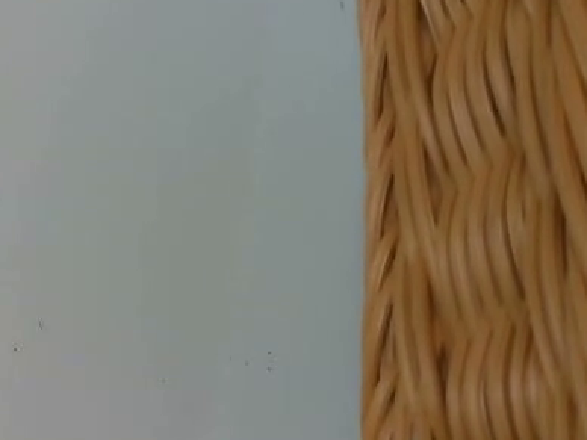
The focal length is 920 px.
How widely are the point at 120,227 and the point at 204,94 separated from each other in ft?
0.187

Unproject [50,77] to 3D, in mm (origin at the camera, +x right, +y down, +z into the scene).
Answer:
(-72, -42, 274)

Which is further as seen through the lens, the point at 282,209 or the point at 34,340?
the point at 282,209

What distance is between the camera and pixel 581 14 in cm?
11.9

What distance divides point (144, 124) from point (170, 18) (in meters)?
0.038

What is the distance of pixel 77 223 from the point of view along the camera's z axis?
272mm

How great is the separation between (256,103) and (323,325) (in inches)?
3.18

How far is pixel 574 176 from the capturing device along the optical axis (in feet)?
0.378

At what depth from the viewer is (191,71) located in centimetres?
30.6

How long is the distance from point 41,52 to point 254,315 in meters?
0.107

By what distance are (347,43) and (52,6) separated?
11.9cm

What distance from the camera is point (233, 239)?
30.6 centimetres

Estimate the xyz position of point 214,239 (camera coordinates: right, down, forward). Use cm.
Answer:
(-2.6, 0.6, 30.1)

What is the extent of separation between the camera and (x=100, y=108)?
282mm

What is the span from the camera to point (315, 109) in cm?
33.8

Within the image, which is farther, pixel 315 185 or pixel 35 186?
pixel 315 185

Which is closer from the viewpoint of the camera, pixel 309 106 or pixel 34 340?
pixel 34 340

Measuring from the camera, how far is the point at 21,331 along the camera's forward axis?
0.837 ft

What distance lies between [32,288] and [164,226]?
0.049m

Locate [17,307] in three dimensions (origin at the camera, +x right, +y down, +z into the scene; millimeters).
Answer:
(-77, 25, 256)

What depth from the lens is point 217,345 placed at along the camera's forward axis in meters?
0.296
